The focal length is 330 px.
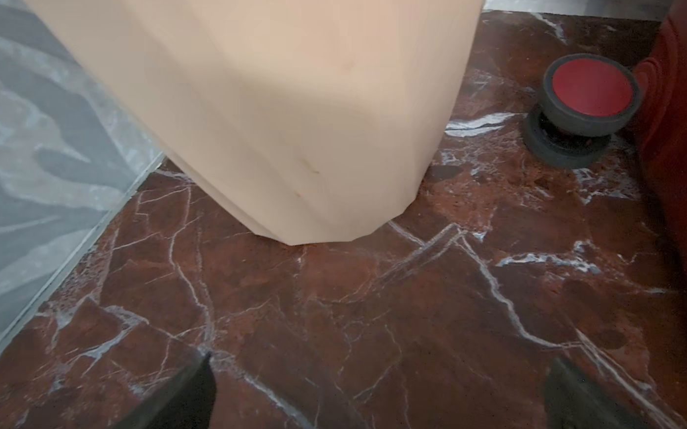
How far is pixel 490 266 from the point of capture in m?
0.182

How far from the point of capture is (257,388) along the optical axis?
0.552 feet

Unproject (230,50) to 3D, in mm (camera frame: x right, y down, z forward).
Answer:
(-28, -39, 85)

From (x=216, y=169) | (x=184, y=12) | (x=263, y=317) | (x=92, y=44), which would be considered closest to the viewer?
(x=184, y=12)

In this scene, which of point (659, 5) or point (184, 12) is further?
point (659, 5)

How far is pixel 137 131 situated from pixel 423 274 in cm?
28.8

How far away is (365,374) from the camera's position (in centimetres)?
16.4

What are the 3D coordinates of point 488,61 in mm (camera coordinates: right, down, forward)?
(136, -135, 287)

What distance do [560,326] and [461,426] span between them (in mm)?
68

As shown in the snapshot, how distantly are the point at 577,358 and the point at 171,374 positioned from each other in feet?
0.646

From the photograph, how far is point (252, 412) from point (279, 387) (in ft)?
0.046

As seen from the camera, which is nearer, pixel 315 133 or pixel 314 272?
pixel 315 133

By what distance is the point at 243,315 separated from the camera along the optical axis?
18.9 cm

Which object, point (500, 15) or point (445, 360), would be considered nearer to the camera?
point (445, 360)

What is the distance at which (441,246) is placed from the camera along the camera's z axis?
193mm

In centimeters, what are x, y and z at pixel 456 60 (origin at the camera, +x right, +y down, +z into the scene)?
(4.6, -5.9, 12.7)

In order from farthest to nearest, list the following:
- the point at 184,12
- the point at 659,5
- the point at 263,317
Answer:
the point at 659,5 > the point at 263,317 > the point at 184,12

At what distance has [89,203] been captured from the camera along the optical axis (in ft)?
0.969

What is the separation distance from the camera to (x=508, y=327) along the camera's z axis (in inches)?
6.47

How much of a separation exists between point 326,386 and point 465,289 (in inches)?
3.30

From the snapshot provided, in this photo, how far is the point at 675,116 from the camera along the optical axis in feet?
0.511

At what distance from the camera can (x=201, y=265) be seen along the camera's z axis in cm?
21.0

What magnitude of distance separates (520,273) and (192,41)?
0.180 metres
